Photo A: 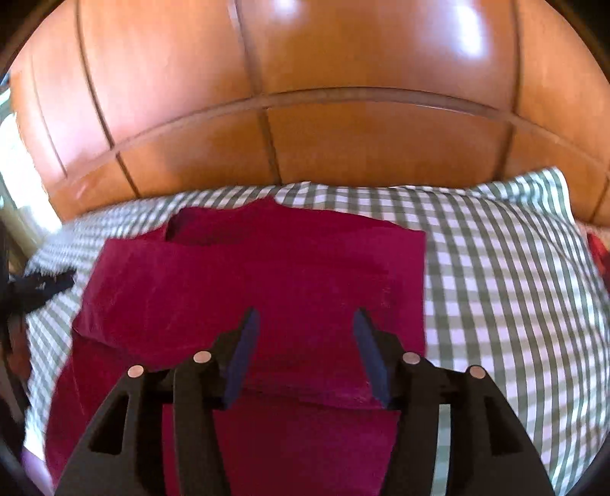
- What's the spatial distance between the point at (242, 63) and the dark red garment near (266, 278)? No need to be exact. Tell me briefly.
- ~12 inches
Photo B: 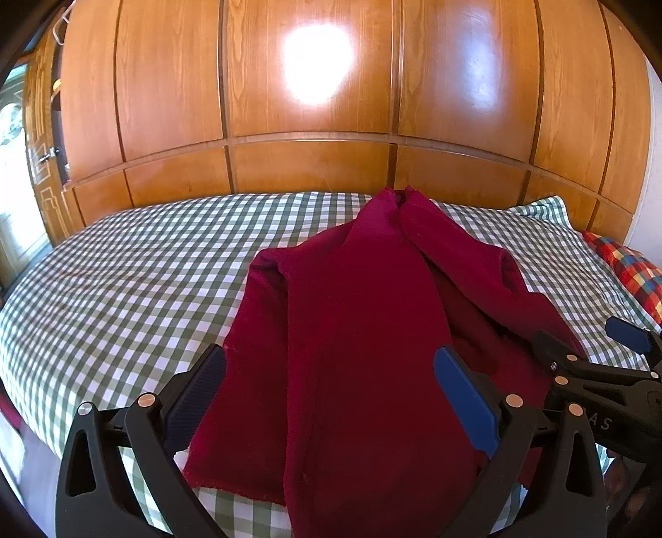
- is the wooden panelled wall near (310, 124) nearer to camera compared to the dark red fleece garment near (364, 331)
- No
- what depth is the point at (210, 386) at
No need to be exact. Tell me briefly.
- It's 3 inches away.
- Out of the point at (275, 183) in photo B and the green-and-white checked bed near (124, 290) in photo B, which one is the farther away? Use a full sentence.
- The point at (275, 183) in photo B is the farther one.
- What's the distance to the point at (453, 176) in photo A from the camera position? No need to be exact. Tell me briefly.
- Its depth is about 12 inches.
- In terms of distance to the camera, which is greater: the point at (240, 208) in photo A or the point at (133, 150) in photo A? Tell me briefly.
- The point at (133, 150) in photo A, I'd say.
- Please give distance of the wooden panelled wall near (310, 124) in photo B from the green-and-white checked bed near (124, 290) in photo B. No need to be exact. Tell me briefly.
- My estimate is 19 inches.
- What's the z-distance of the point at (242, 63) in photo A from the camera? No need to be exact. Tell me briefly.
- Roughly 9 inches from the viewpoint.
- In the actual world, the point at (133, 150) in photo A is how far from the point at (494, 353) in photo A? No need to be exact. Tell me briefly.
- I get 26 inches.
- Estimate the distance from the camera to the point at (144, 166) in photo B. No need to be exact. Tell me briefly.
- The depth is 22 inches.
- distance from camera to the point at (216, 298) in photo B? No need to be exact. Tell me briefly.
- About 11 inches from the camera.
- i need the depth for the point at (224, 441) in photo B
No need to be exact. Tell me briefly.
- Roughly 5 inches from the viewpoint.
